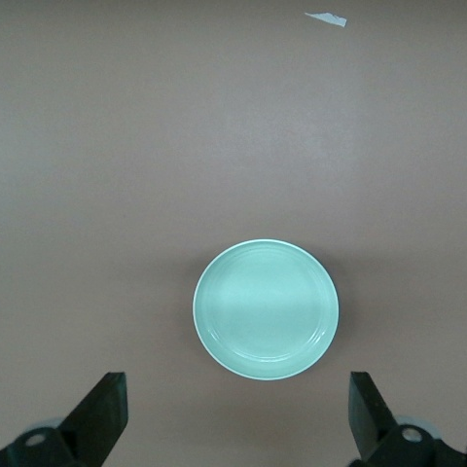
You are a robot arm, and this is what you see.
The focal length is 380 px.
**Is the arm lined up on the green plate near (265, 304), give or take 30 mm? Answer yes or no.**
no

**how far till the fingertips are even with the green plate**
358 mm

